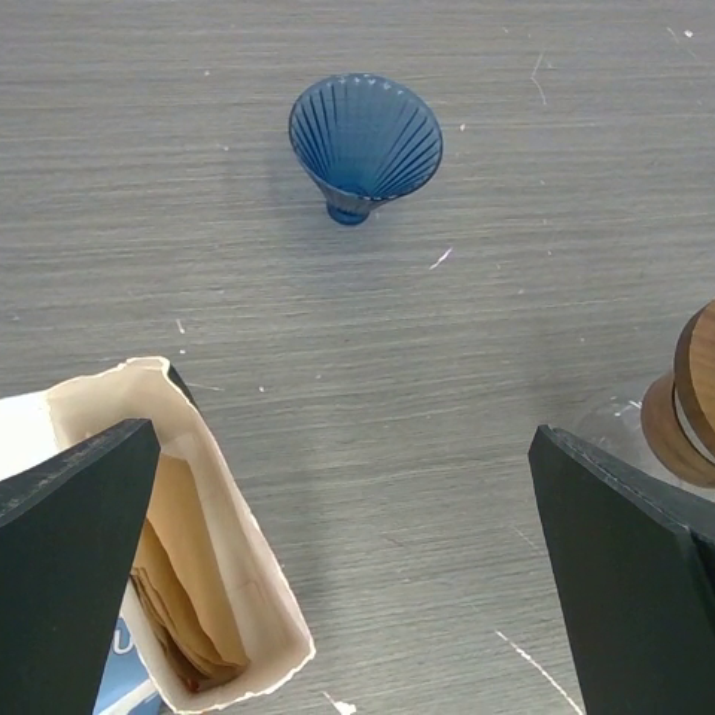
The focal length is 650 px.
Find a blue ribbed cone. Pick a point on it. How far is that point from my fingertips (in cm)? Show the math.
Where the fingertips would meet: at (339, 439), depth: about 14.9 cm
Blue ribbed cone: at (365, 133), depth: about 42.4 cm
Ahead = object depth - fingertip depth = 42.4 - 14.9 = 27.5 cm
Right of the fingertips: about 1.3 cm
Down from the fingertips: about -16.9 cm
Total distance = sqrt(ahead^2 + right^2 + down^2) = sqrt(27.5^2 + 1.3^2 + (-16.9)^2) = 32.3 cm
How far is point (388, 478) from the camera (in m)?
0.396
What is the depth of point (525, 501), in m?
0.403
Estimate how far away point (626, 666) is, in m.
0.099
